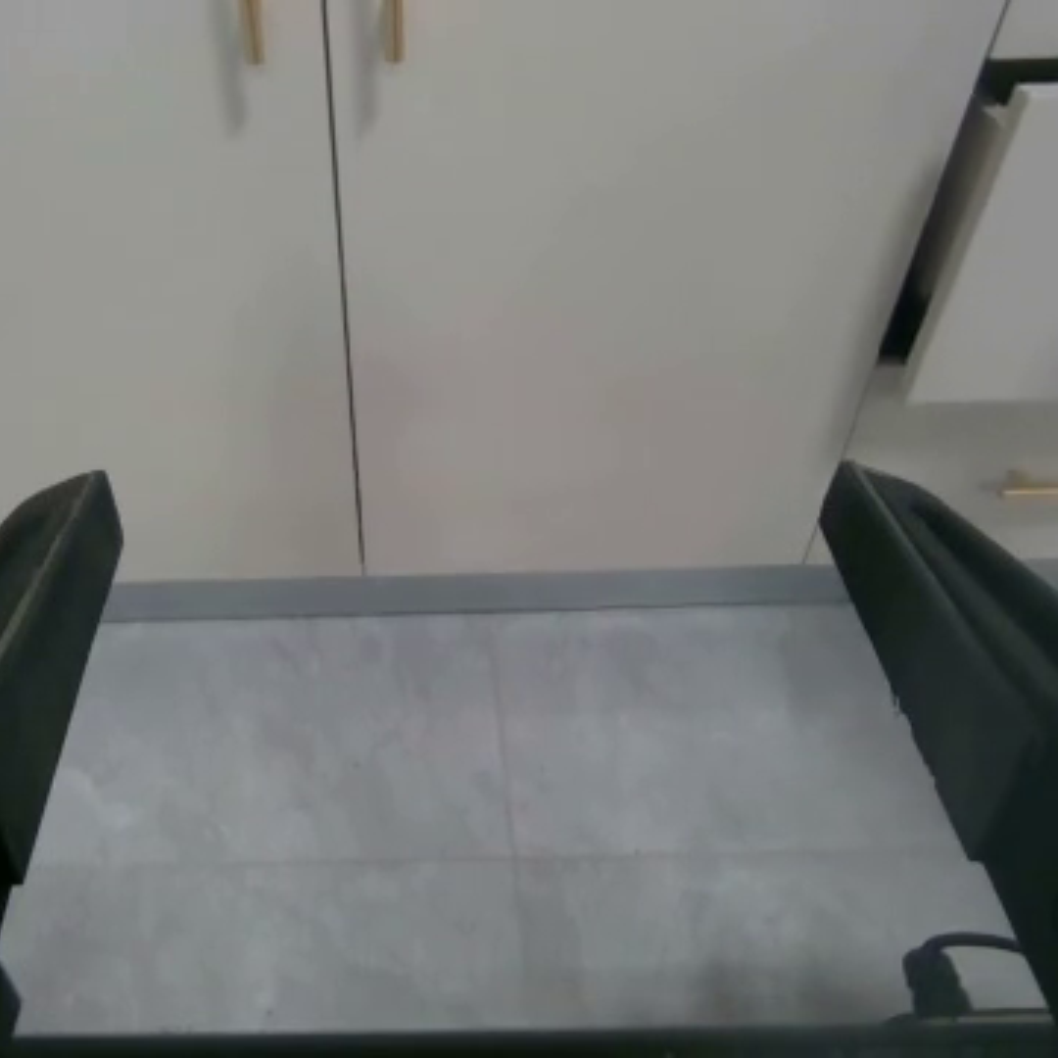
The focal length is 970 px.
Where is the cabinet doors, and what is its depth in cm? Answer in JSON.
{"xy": [645, 265], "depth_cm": 69.3}
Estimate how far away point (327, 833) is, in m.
0.88
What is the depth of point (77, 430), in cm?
81.0
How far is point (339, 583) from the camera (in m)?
1.05
